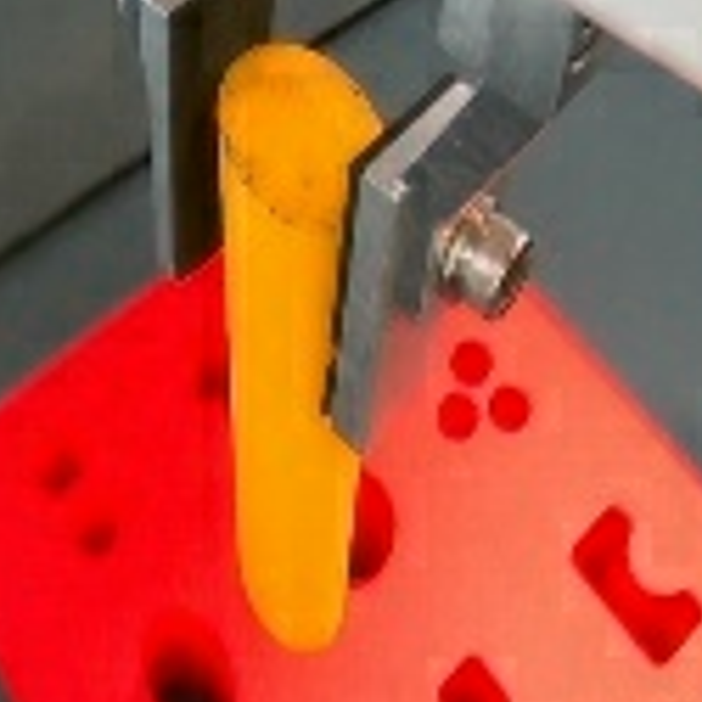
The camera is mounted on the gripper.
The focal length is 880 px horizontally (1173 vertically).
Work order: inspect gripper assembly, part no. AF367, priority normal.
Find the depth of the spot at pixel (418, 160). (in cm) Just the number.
11.2

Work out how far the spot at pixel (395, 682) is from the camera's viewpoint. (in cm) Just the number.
28.7

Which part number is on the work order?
The part number is AF367.

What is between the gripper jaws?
A yellow cylindrical peg

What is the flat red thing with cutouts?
A board with shaped holes

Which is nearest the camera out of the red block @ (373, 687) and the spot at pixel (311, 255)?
spot at pixel (311, 255)

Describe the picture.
A metal gripper holds a yellow cylindrical peg over a red board with holes of various shapes.

